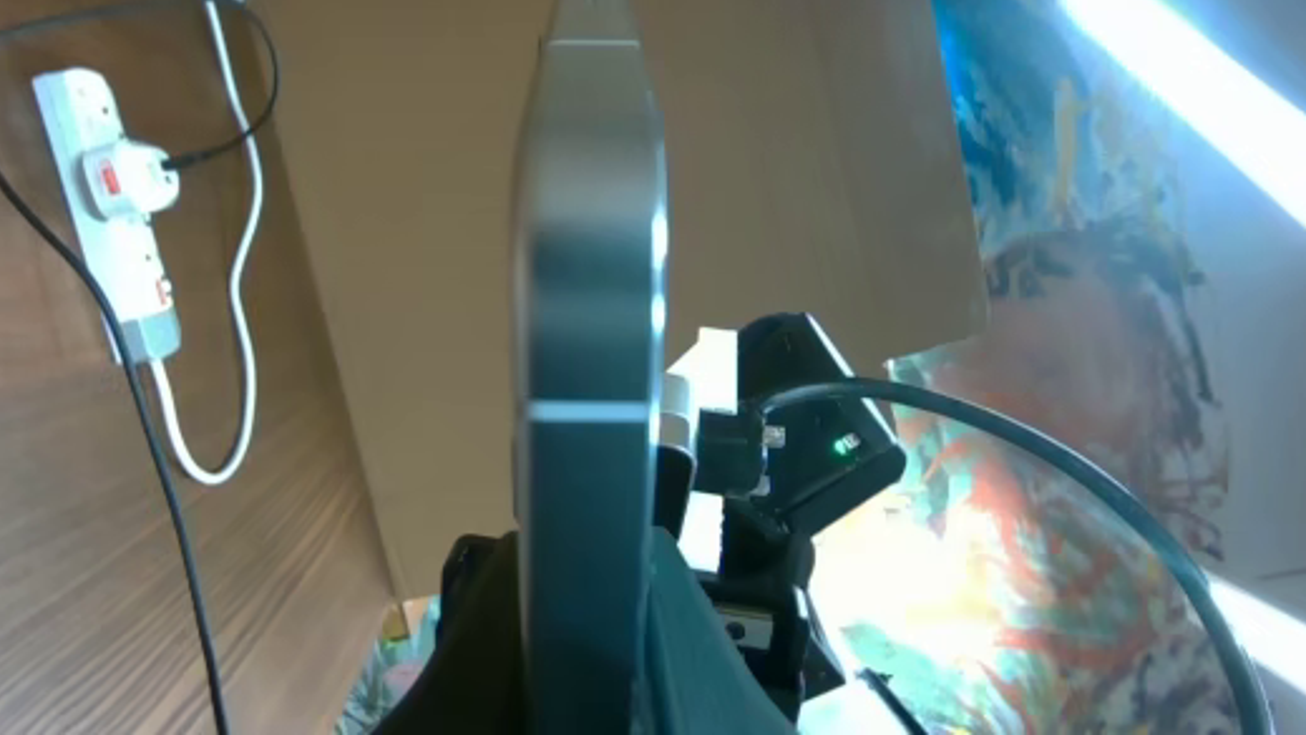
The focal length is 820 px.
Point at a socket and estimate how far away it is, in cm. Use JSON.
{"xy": [84, 127], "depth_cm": 54.2}
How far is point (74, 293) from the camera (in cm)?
52.9
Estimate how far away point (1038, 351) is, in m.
2.383
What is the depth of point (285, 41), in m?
0.939
